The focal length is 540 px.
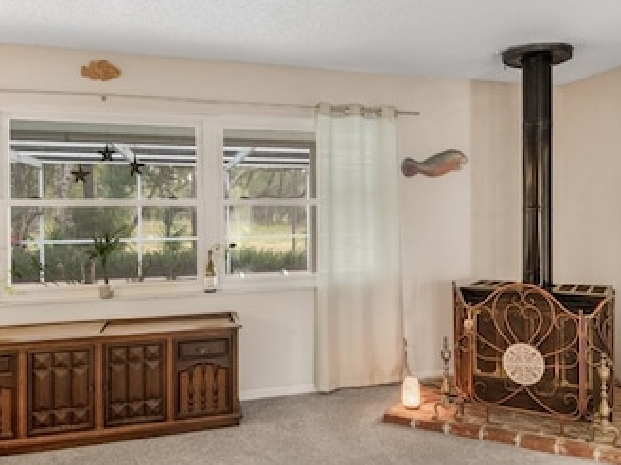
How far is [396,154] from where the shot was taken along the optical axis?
4102mm

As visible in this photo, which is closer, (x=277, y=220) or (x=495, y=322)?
(x=495, y=322)

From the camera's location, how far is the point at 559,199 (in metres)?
4.45

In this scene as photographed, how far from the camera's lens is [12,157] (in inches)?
151

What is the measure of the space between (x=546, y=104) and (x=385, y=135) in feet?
4.00

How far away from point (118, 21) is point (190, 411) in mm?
2364

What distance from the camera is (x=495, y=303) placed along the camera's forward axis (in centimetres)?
333

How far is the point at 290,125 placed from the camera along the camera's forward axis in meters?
4.12

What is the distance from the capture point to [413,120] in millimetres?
4235

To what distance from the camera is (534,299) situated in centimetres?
320

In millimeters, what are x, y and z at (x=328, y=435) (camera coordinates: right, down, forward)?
(131, 1232, 3338)

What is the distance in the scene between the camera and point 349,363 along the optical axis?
4.14 m

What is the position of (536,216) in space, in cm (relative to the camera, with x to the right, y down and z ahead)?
(150, -11, 339)

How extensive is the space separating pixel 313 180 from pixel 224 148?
0.72 meters

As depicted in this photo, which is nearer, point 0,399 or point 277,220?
point 0,399

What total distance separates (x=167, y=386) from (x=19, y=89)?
2130 millimetres

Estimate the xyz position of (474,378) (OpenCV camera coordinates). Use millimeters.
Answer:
(1076, 948, 3427)

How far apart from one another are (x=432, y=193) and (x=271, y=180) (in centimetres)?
129

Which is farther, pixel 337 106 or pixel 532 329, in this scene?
pixel 337 106

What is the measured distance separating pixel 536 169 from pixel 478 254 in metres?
1.18

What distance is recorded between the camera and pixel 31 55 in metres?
3.72
